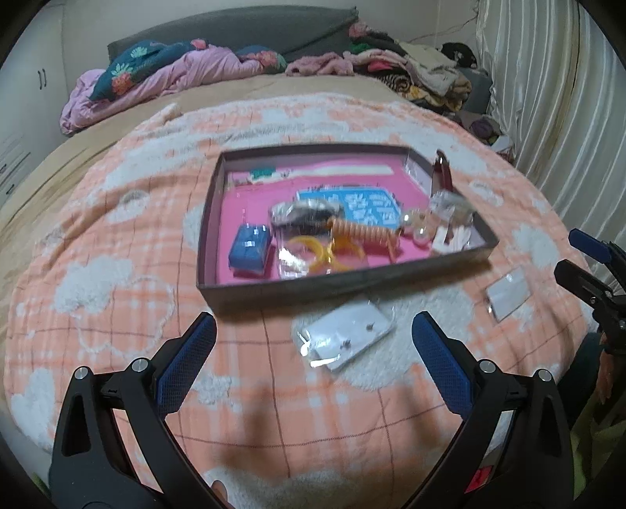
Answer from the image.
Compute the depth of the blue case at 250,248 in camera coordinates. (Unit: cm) About 19.8 cm.
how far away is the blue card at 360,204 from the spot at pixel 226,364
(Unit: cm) About 22.6 cm.
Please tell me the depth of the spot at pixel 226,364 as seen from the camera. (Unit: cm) About 16.0 cm.
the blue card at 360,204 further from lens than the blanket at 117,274 Yes.
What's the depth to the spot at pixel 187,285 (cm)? About 20.0 cm.
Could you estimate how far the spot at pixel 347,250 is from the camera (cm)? About 22.8 cm.
